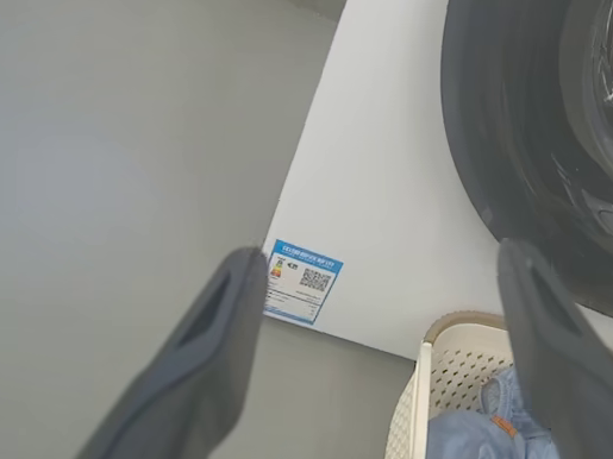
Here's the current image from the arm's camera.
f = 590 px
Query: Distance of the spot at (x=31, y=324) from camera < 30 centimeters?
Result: no
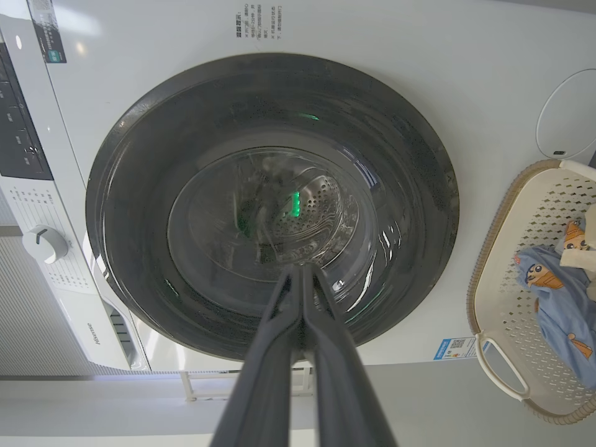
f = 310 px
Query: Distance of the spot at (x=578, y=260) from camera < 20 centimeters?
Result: no
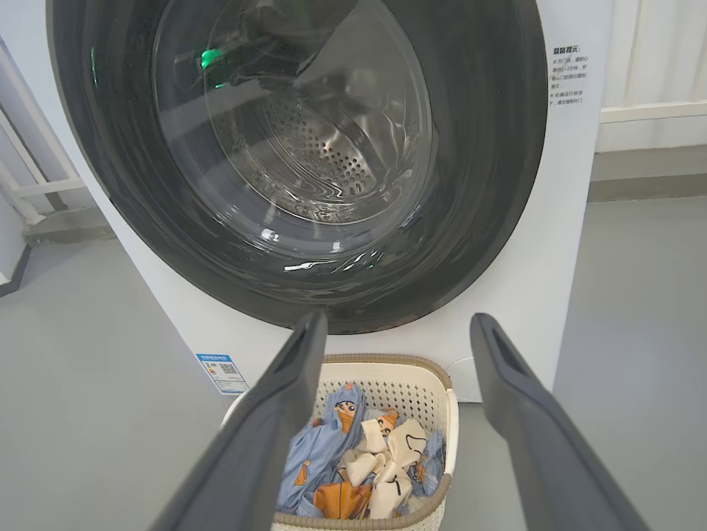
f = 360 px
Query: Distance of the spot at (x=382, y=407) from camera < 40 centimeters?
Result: no
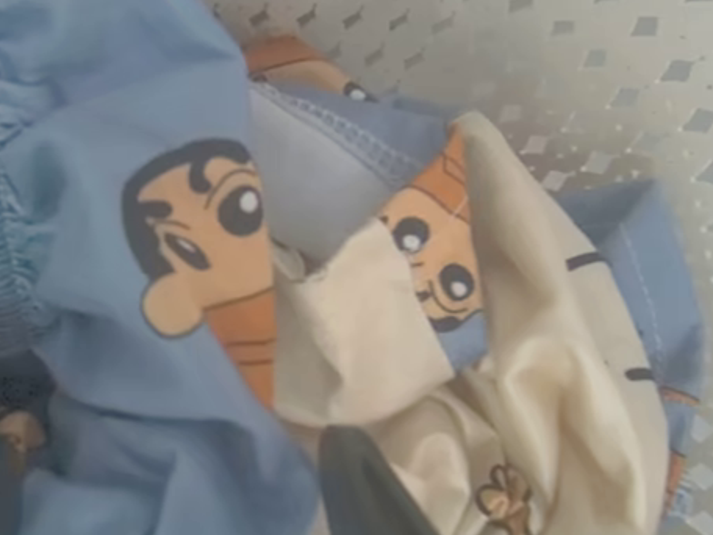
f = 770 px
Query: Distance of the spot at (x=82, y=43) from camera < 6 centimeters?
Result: no
